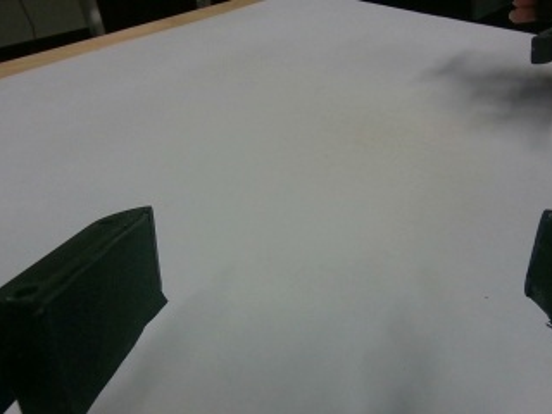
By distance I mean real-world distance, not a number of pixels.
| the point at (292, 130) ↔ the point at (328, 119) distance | 3.6 cm |
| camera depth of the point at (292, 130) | 30.0 cm |
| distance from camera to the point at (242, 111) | 32.5 cm |
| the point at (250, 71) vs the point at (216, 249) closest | The point at (216, 249) |
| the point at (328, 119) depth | 31.3 cm |
